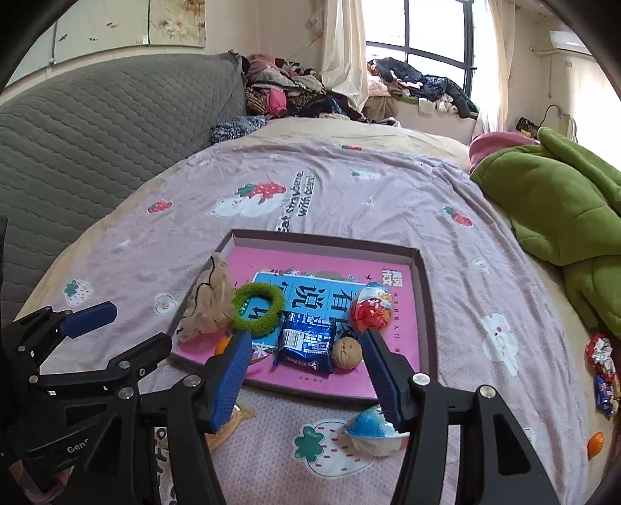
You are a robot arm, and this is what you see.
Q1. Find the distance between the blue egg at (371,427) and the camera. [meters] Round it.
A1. About 0.15 meters.

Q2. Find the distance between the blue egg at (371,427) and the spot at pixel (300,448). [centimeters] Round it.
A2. About 7 centimeters.

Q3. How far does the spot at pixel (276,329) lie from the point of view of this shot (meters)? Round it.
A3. About 0.27 meters.

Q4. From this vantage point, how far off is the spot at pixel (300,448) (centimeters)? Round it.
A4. About 17 centimeters.

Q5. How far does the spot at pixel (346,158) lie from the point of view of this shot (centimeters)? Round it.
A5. About 66 centimeters.

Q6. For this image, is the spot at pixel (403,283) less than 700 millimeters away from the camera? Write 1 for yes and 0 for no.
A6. 1

